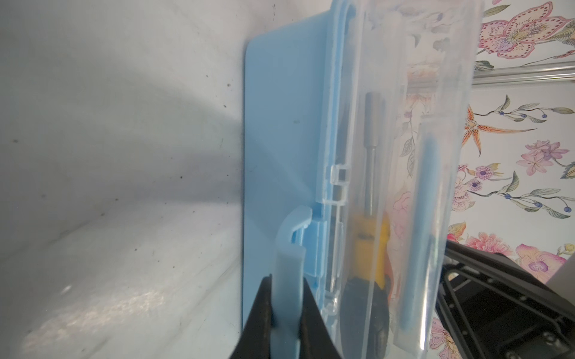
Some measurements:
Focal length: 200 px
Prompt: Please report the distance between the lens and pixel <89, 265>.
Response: 8 cm

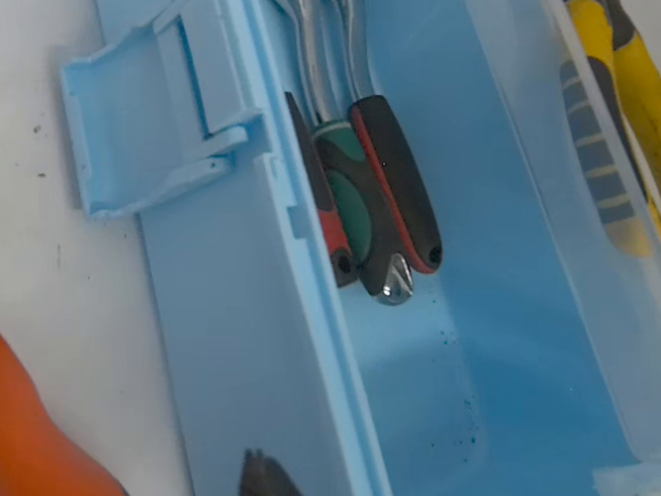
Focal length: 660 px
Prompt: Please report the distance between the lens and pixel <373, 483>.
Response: 15 cm

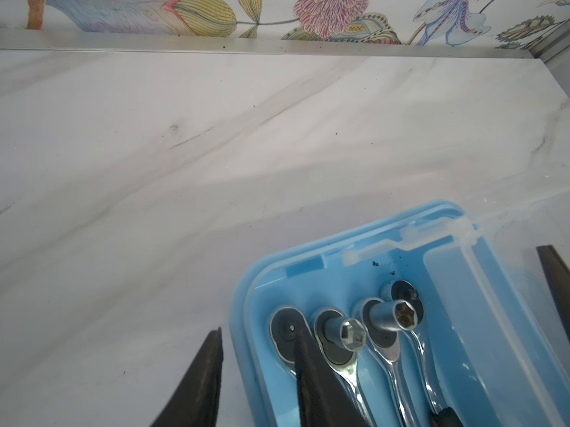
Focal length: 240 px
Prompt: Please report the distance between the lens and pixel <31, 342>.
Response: 12 cm

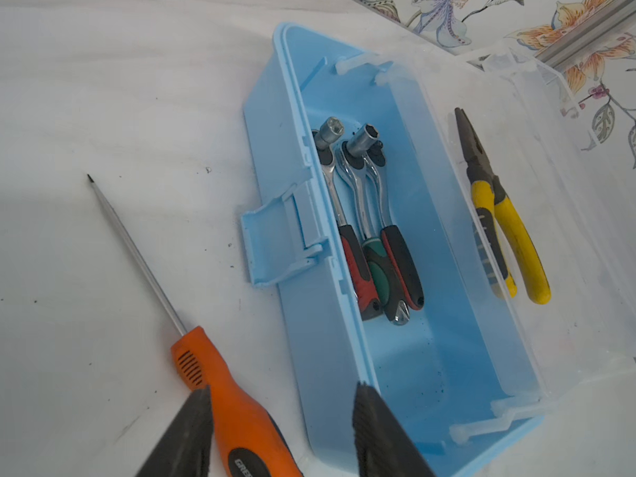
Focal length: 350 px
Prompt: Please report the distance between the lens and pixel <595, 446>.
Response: 41 cm

